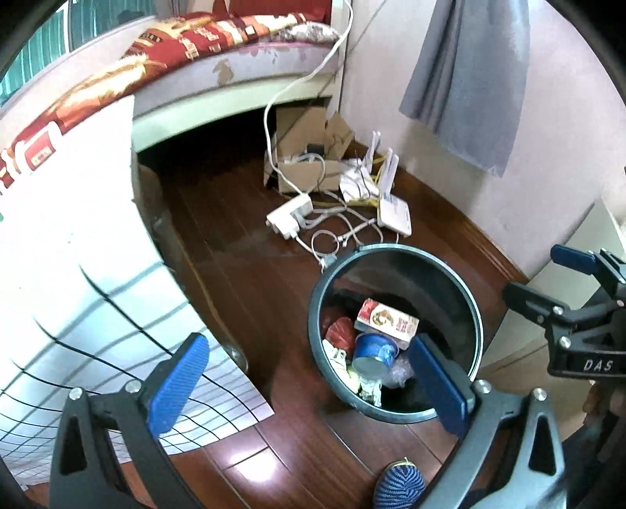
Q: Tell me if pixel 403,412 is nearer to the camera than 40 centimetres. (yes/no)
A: Yes
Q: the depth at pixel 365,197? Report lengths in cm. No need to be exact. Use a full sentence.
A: Pixel 365,197 sits 72 centimetres from the camera.
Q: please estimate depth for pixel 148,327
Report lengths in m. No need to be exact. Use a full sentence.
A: The camera is separated from pixel 148,327 by 0.12 metres.
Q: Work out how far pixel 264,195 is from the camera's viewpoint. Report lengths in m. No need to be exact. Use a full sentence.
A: The depth of pixel 264,195 is 0.75 metres.
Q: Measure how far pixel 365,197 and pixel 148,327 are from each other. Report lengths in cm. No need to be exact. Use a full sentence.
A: The distance from pixel 365,197 to pixel 148,327 is 71 centimetres.
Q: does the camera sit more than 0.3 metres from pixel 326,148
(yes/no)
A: Yes
